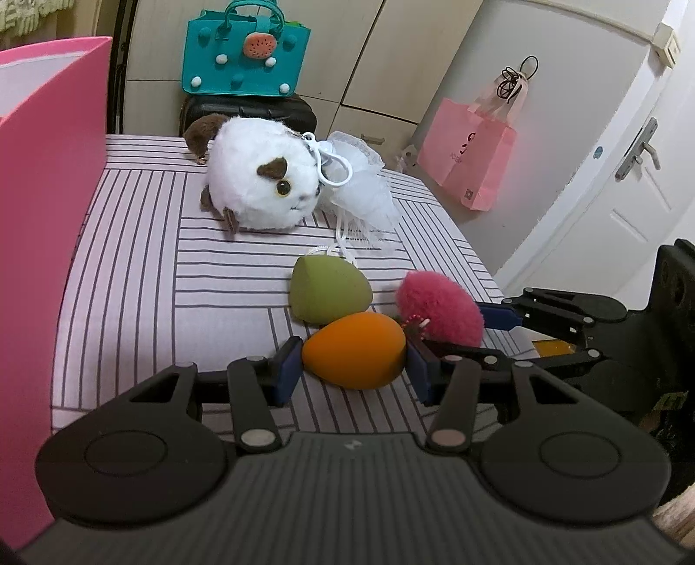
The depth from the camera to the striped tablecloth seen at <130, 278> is 15.6 cm.
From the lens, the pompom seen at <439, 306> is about 18.1 cm away.
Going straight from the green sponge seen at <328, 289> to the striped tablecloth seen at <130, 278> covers 11.6 cm.
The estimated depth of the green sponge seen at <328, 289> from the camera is 17.2 cm.
